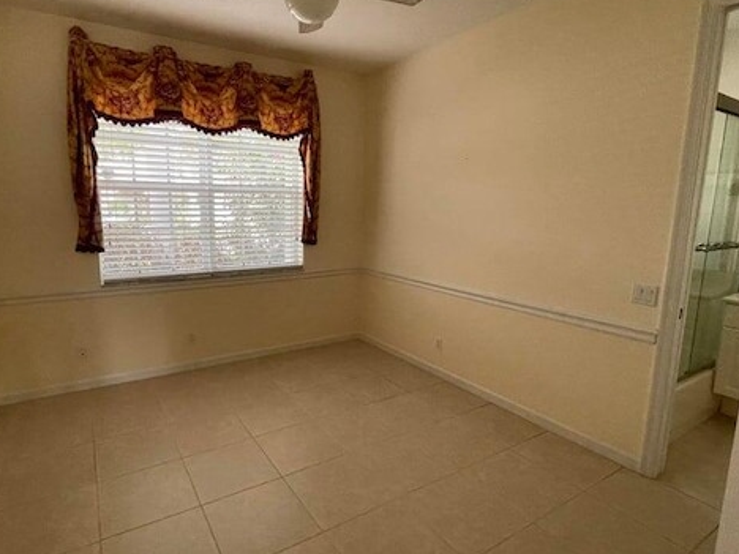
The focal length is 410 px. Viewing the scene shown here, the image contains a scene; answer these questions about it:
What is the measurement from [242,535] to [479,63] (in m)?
3.03

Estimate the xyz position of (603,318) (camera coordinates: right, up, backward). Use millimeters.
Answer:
(1232, -214, -2387)

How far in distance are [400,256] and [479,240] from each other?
0.85 m

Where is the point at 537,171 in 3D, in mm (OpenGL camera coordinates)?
(982, 643, -2588)

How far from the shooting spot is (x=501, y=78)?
107 inches

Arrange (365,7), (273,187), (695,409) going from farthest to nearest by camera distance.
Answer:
(273,187)
(695,409)
(365,7)

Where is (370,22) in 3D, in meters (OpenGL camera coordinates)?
(-0.02, 1.67, -2.65)

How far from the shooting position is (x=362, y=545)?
1.68 m

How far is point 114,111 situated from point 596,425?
11.7 ft

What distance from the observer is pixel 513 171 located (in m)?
2.71

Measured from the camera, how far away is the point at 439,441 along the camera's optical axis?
8.11 feet

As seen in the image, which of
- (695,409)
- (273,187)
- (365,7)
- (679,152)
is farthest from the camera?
(273,187)

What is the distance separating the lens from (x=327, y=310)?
3.97 m

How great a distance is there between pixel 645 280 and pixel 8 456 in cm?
341

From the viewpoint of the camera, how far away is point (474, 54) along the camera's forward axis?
2.84m

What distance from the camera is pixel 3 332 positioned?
2.42 metres

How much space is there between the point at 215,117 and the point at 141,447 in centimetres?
230

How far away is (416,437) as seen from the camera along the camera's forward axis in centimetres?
248

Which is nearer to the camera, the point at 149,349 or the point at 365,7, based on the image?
the point at 365,7

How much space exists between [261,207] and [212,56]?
1209 mm

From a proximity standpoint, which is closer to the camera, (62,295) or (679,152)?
(679,152)

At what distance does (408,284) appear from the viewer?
3.61 metres

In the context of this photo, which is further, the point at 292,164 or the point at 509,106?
the point at 292,164
